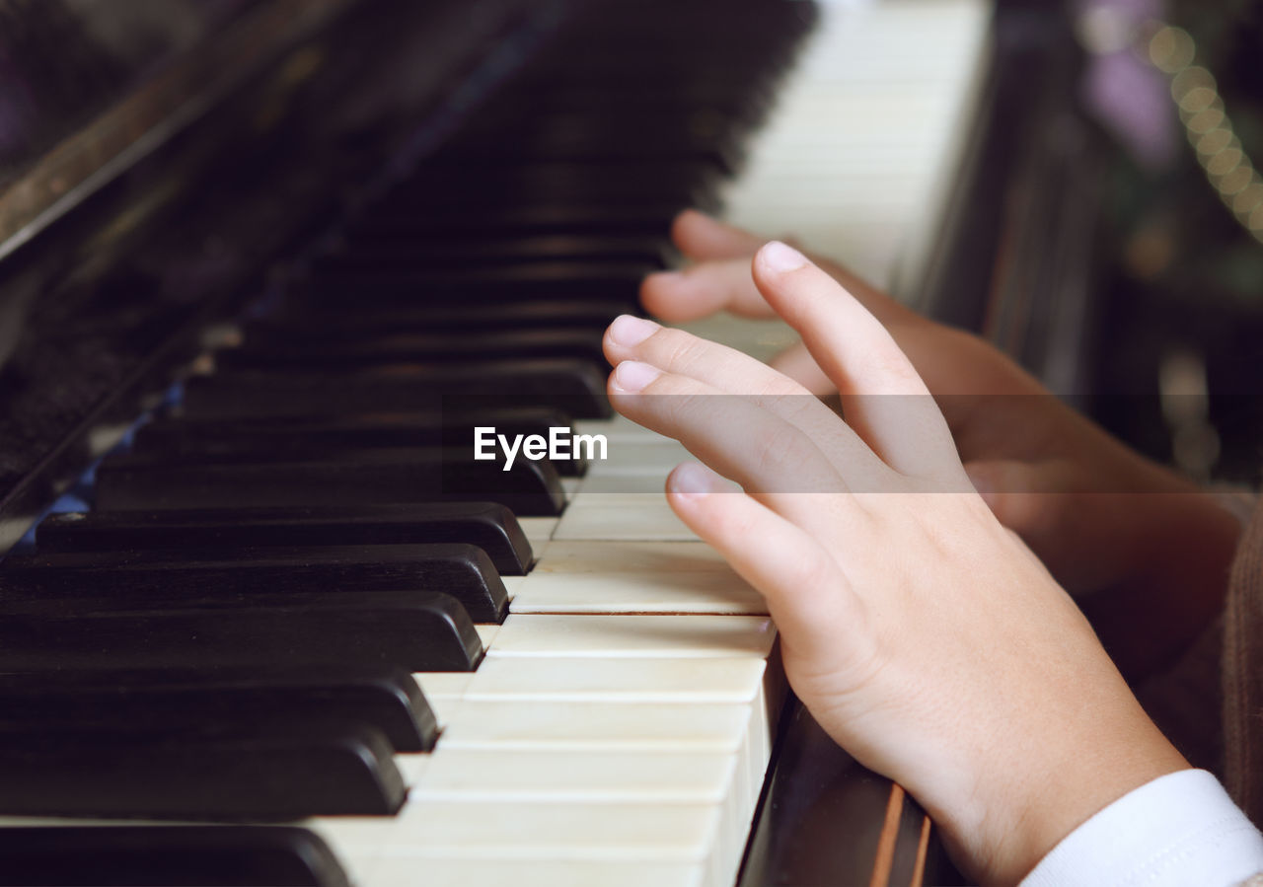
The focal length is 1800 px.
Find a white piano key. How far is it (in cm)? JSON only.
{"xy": [555, 831], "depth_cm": 26.4}
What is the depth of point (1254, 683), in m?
0.335
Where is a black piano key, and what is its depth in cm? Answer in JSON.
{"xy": [297, 528], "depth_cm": 33.2}
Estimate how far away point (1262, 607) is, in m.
0.333
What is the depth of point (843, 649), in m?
0.289
